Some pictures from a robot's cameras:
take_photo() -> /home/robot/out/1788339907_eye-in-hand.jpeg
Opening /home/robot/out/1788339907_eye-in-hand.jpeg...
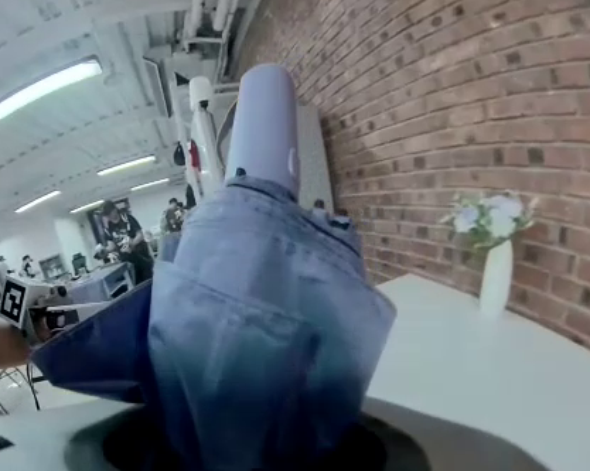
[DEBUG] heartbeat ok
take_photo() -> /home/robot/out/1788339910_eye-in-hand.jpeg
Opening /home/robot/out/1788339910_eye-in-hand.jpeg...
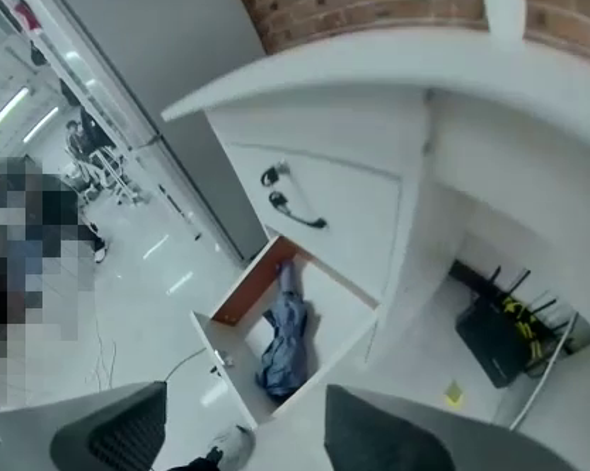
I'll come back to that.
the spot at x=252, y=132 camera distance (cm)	27
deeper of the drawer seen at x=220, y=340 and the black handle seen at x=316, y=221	drawer
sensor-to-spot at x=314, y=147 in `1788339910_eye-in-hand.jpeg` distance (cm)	21
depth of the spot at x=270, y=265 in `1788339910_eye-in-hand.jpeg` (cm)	54
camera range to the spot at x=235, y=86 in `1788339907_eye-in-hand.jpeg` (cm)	136
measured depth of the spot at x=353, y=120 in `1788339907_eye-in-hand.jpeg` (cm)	93
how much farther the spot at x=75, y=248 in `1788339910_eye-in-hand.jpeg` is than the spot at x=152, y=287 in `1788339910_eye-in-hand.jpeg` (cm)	52
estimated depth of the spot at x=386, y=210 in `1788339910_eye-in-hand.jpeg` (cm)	20
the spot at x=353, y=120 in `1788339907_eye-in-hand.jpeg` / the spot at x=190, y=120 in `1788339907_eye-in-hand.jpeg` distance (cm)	96
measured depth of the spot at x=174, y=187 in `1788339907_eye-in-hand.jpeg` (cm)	381
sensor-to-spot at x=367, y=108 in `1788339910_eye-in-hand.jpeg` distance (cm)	14
